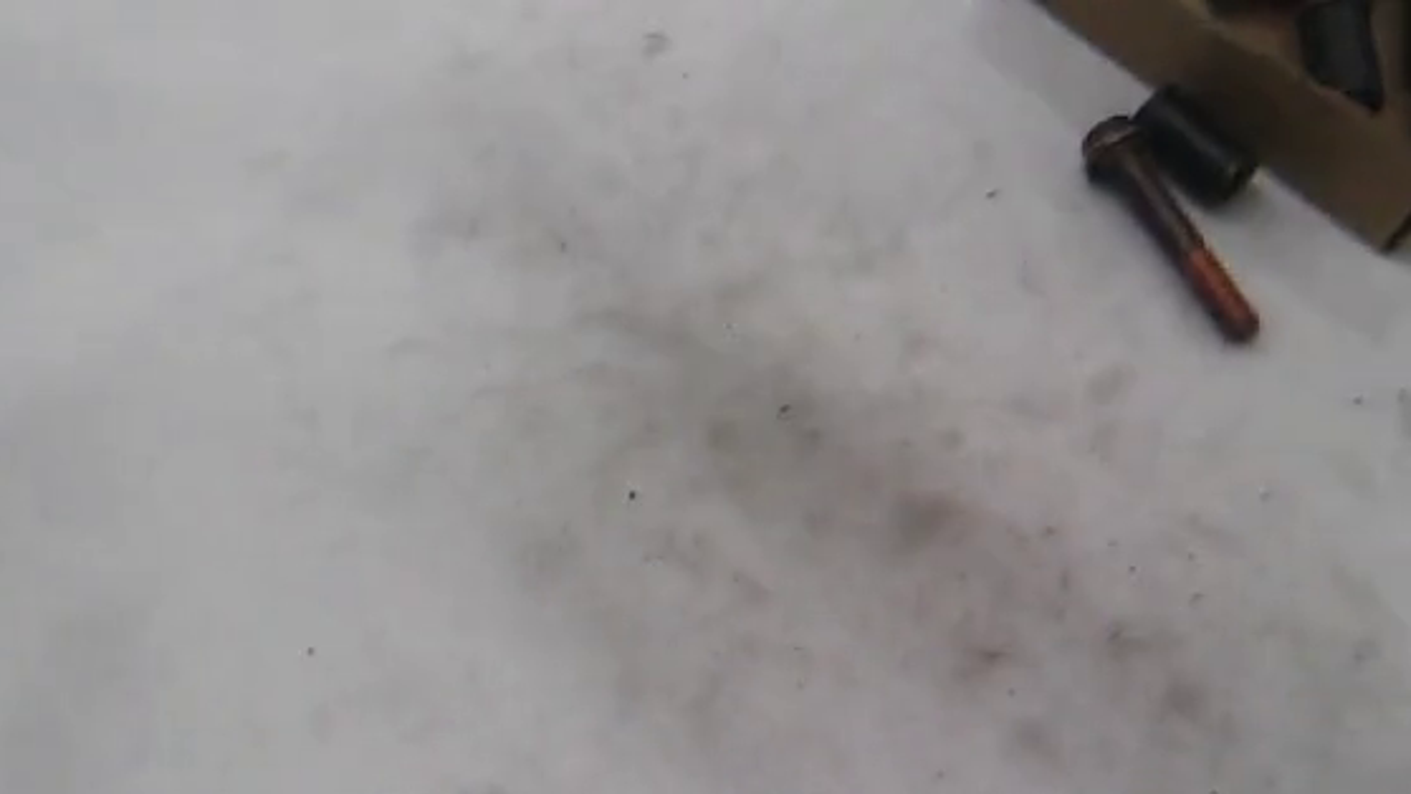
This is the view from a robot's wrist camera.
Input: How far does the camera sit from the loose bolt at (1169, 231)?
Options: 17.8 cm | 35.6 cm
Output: 35.6 cm
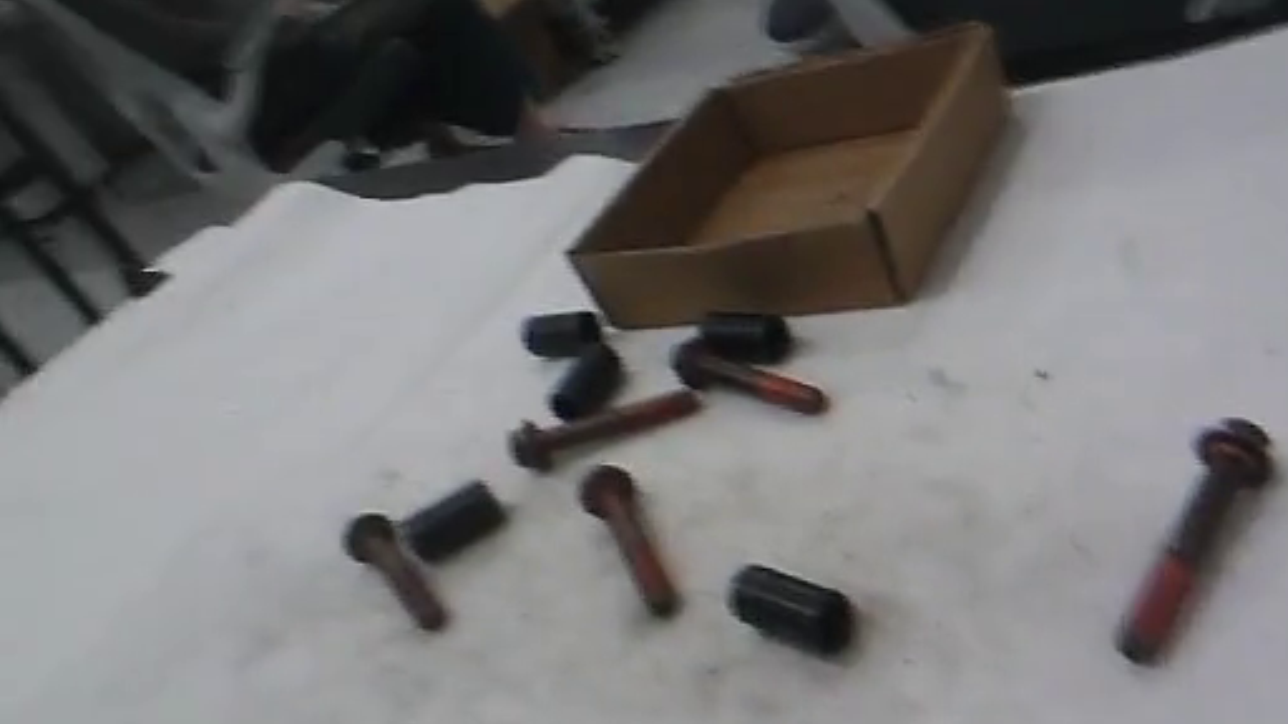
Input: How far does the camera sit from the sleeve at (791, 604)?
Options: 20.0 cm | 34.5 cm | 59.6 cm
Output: 34.5 cm
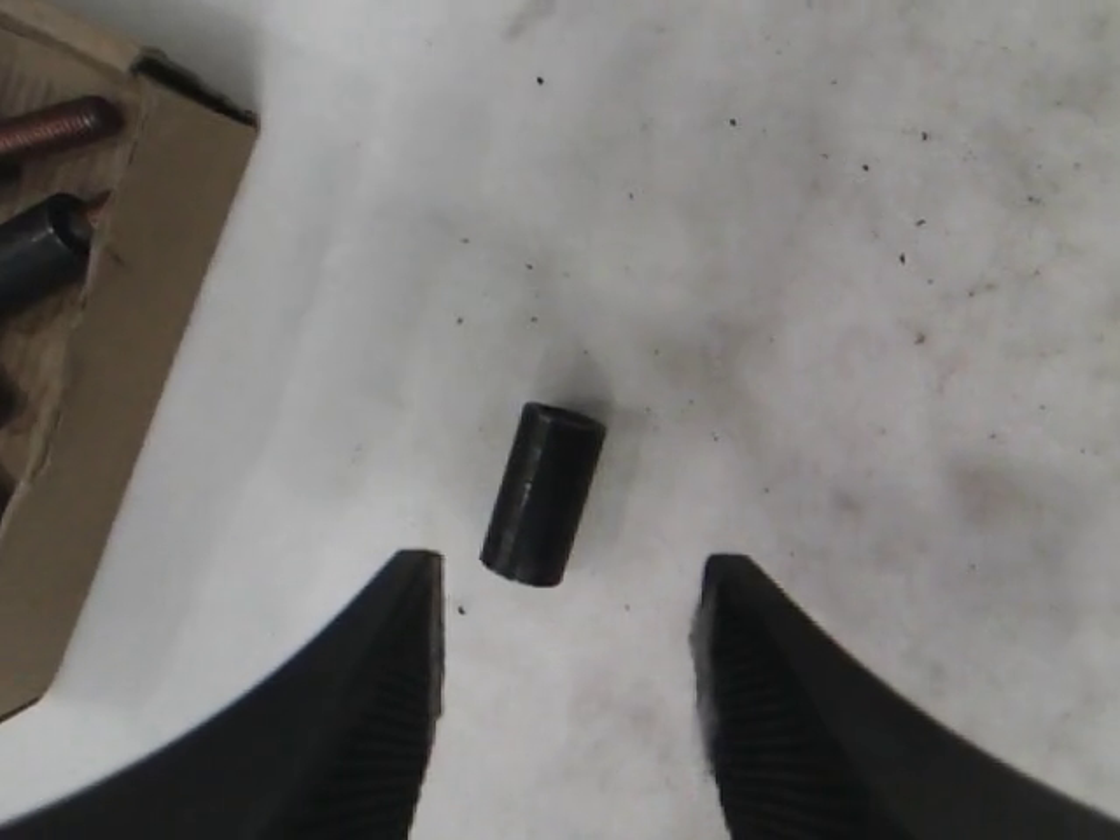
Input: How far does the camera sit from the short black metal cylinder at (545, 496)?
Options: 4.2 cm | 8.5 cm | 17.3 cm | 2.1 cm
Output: 17.3 cm
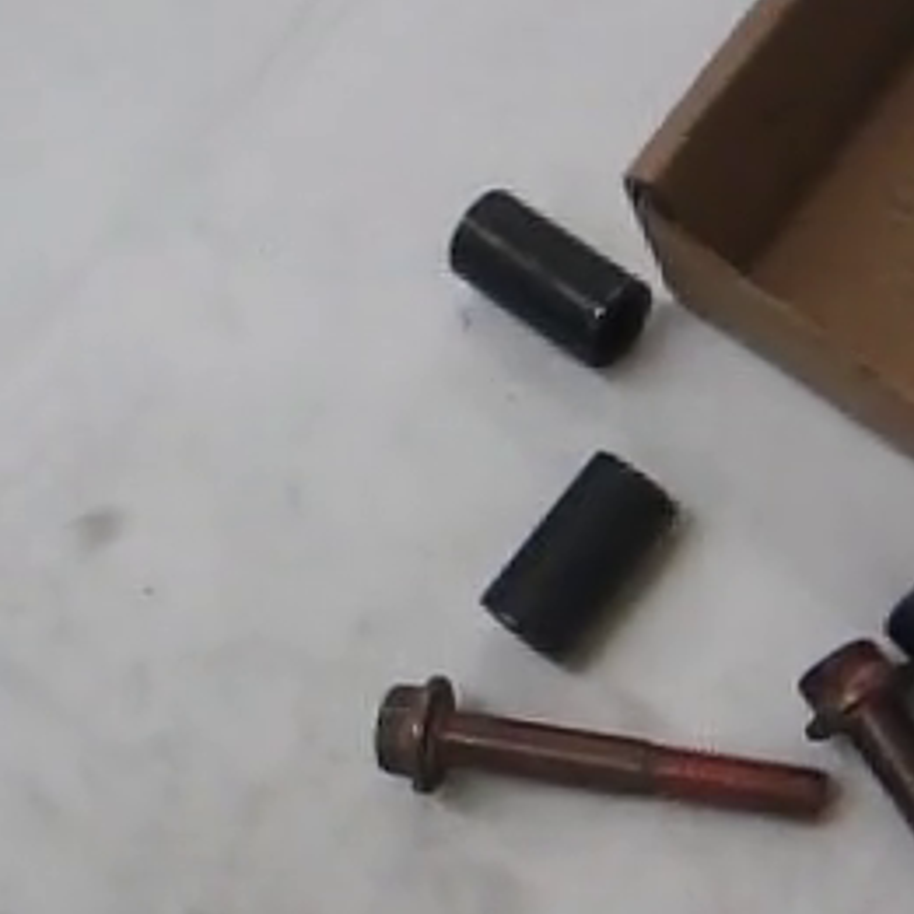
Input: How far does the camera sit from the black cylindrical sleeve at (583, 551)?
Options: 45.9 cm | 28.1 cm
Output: 28.1 cm
